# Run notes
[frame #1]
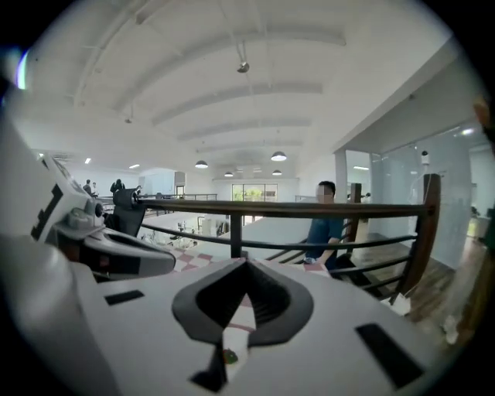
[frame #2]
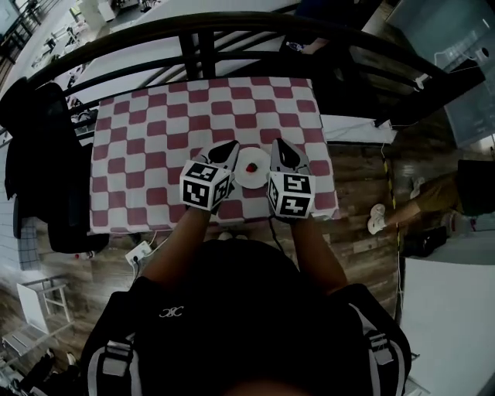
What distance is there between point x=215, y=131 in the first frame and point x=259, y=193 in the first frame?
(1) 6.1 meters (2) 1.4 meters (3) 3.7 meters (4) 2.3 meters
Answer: 3
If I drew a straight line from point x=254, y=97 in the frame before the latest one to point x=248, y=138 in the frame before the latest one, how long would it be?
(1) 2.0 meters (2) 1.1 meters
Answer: 1
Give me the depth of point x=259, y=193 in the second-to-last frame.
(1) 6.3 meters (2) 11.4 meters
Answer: 1
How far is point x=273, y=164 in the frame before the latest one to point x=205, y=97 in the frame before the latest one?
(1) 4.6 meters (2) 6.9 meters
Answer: 1
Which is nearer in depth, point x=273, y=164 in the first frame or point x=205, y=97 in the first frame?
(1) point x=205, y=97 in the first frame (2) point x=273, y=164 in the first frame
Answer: 1
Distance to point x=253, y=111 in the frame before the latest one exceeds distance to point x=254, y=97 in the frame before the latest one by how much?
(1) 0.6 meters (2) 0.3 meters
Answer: 1
